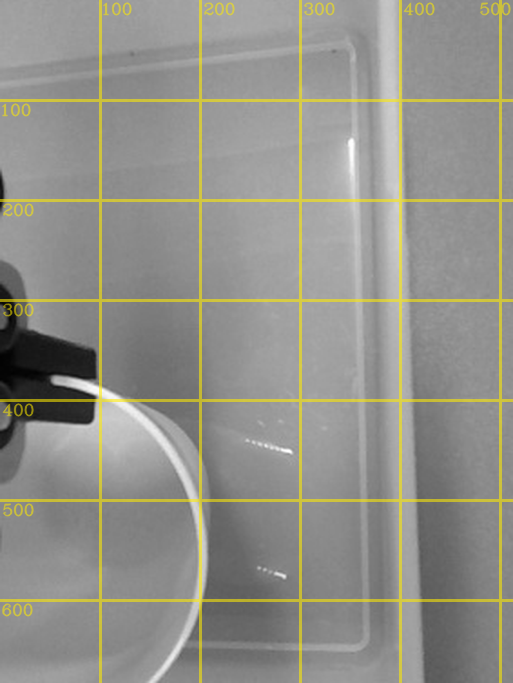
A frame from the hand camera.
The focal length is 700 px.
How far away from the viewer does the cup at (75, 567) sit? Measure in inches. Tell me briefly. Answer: Somewhere near 8.5 inches.
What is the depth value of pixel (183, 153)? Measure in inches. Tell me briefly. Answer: The depth is 10.4 inches.
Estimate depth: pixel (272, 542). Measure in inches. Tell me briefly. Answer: I'd estimate 9.1 inches.
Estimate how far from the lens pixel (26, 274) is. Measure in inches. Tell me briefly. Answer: 10.6 inches, roughly.
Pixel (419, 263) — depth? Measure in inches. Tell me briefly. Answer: It's about 9.4 inches away.
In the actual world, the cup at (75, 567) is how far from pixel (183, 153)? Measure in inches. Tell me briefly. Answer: It comes to 5.9 inches.
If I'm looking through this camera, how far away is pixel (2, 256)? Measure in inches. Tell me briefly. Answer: It's about 10.8 inches away.
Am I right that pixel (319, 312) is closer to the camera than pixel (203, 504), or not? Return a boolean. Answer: false
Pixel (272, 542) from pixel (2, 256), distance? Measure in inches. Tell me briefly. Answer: The distance is about 5.8 inches.
